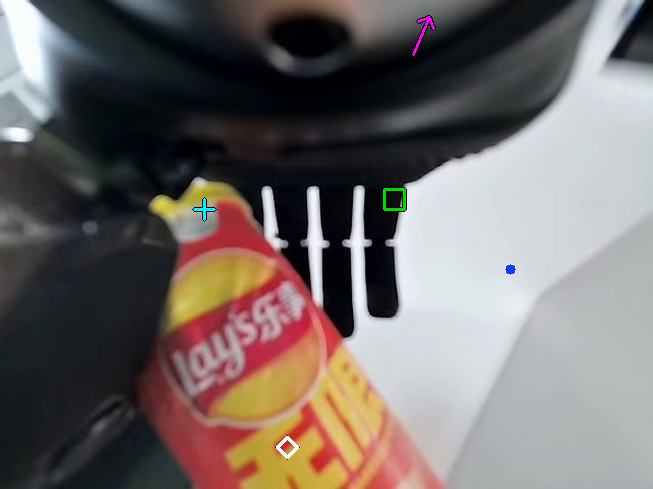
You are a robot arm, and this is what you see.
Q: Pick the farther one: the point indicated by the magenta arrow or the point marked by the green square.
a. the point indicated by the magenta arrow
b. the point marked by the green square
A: b
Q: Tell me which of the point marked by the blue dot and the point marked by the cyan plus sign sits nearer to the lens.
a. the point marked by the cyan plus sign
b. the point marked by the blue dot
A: a
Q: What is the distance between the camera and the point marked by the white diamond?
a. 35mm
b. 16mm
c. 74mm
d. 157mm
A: c
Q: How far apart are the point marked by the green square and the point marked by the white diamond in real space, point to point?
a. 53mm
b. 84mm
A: b
